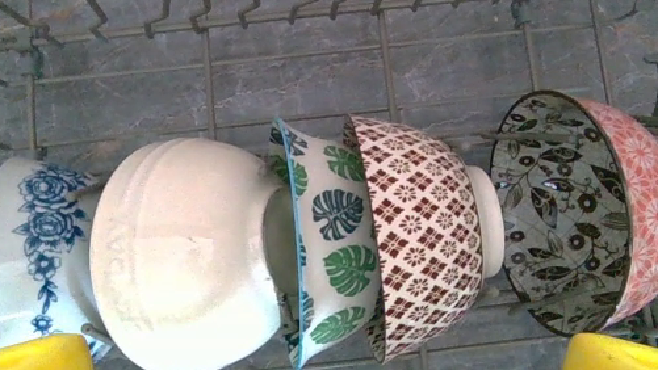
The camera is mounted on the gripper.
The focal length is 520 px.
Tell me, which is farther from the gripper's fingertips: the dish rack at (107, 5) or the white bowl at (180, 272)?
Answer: the dish rack
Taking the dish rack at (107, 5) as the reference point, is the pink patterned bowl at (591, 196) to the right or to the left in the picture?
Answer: right
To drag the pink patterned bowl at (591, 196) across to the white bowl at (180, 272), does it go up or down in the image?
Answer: down
